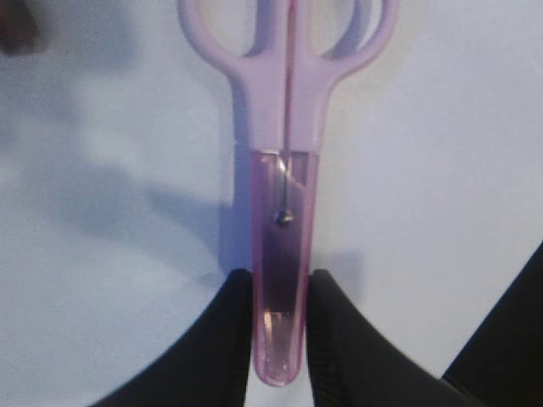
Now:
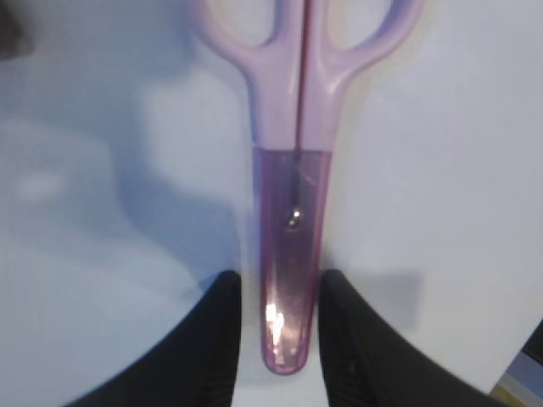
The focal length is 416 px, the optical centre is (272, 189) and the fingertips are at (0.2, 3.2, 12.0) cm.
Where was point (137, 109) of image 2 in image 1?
[133, 113]
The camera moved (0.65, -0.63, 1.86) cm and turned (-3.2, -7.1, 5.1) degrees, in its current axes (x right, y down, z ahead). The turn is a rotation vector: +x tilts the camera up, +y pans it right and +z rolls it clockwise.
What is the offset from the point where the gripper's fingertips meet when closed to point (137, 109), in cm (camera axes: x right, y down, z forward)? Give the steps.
Same point in image 1: (133, 113)
Lens distortion: small
With the camera's turn undone = (133, 113) rotated by (3.2, 7.1, -5.1) degrees = (180, 102)
Shift in x = 180 - 137 = 43 px
Pixels from centre = 180 - 272 = -92 px
Depth = (focal length × move right - pixels from centre × move ahead) / shift = (416 × 0.65 - (-92) × 1.86) / 43 = (270.4 - (-171.12)) / 43 = 441.52 / 43 = 10.3 cm
Right of the camera = (x - centre x) × depth / focal length = (137 - 272) × 10.3 / 416 = -3.3 cm
Down from the camera = (y - centre y) × depth / focal length = (109 - 189) × 10.3 / 416 = -2.0 cm
Offset = (right, down, depth) - fingertips = (-3.3, -2.0, 10.3) - (0.2, 3.2, 12.0) = (-3.5, -5.2, -1.7) cm
Is that point where the fingertips would close? no
